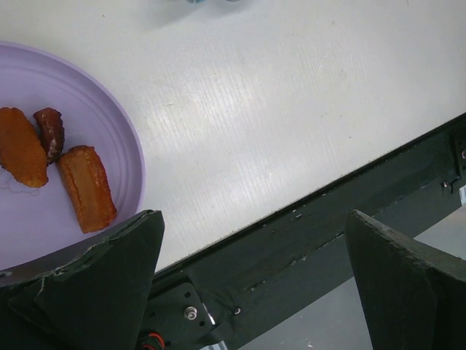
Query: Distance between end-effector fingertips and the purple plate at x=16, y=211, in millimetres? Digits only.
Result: 228
